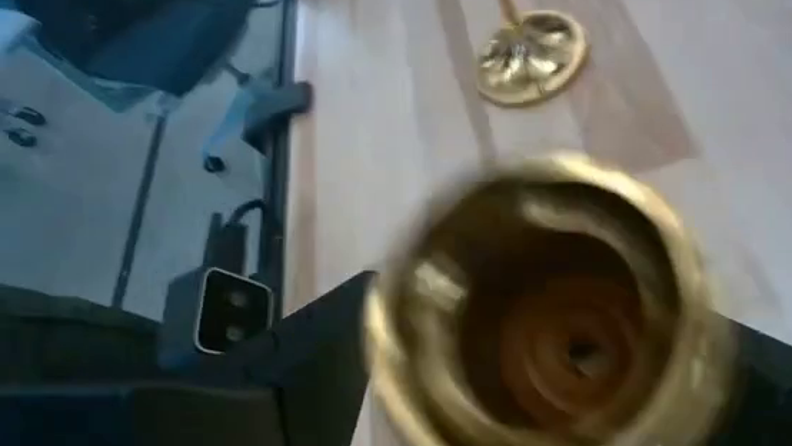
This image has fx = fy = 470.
(1) How far should you strafe to line up with the gold holder @ (532,57)?
Solution: Right 2.9 centimeters
(2) Along the approach direction, how far must the gripper still advance to reach the gold holder @ (532,57)?
Solution: Approximately 17.0 centimeters
(3) How much up-down offset separates the gold holder @ (532,57) from the TCP's approach line in the tool frame?
Solution: Up 4.6 centimeters
